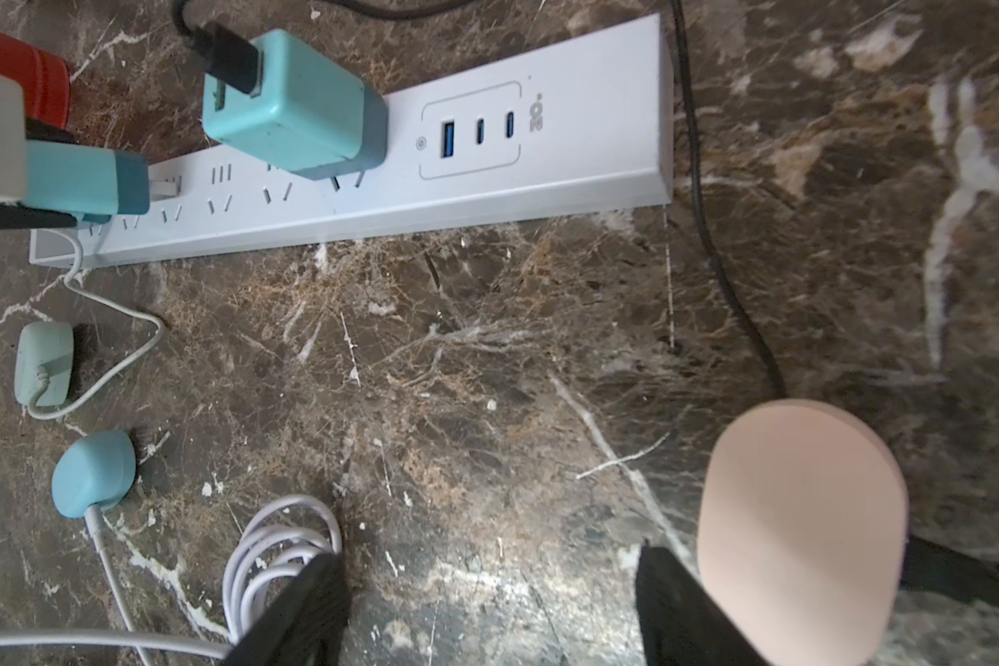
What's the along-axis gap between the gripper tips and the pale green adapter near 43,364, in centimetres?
21.4 centimetres.
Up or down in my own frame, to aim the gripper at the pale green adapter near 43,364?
Down.
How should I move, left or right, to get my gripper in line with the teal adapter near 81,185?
Left.
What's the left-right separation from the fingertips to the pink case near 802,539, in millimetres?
Right by 73 millimetres.
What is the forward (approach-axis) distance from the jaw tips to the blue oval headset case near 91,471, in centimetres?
14.7 centimetres.
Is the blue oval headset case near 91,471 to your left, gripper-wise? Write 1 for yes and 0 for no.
1
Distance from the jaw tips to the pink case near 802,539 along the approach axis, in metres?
0.013 metres.
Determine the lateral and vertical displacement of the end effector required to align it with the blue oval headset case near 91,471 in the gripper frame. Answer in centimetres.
Left by 24.6 centimetres, down by 11.9 centimetres.
